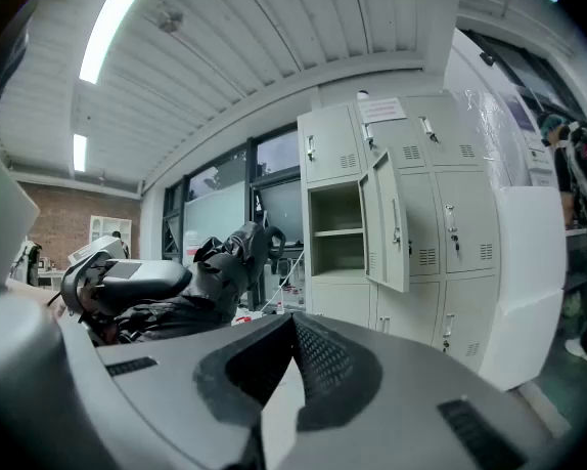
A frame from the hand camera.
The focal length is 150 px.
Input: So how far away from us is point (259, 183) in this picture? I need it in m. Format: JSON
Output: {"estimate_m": 1.74}
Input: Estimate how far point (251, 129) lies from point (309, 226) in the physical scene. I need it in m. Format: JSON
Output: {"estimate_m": 1.91}
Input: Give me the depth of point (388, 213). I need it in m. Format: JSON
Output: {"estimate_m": 0.45}
